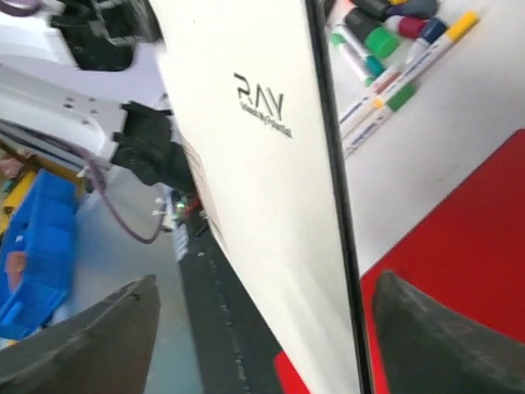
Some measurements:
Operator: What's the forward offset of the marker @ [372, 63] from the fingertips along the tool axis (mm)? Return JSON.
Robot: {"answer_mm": 384}
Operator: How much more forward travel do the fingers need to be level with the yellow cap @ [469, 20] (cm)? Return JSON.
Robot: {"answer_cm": 35.3}
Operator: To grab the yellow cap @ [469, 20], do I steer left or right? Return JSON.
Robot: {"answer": "right"}
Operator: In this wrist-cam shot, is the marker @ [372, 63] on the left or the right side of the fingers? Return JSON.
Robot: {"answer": "right"}
